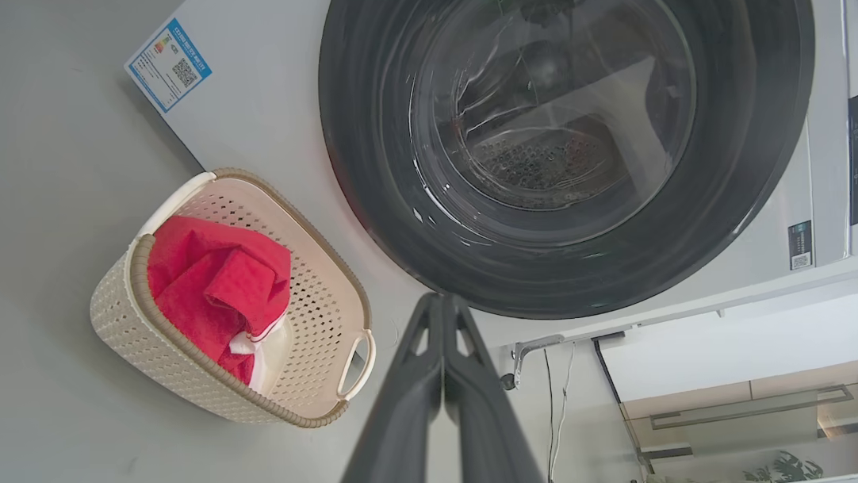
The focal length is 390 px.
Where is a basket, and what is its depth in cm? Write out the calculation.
Location: (227, 197)
Opposite edges: (183, 397), (313, 229)
Size in the image = √((313 − 183)² + (397 − 229)²) = 212 px
Actual size ≈ 22.8 cm
Distance from the camera = focal length × actual size ÷ size in the image = 390 × 22.8 ÷ 212 = 41.9 cm
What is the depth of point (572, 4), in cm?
36.6
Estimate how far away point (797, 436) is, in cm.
332.1
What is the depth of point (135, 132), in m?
0.460
